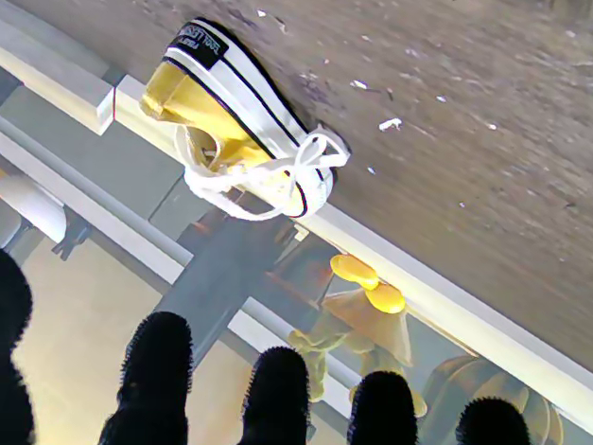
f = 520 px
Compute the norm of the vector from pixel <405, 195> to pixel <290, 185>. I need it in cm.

About 8.9 centimetres.

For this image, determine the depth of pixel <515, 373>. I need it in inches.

22.0 inches or so.

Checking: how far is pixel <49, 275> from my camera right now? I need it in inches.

About 25.4 inches from the camera.

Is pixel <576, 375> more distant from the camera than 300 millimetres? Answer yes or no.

Yes

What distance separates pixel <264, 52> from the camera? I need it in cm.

32.9 centimetres or so.

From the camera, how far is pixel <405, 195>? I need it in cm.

Pixel <405, 195> sits about 41.3 centimetres away.

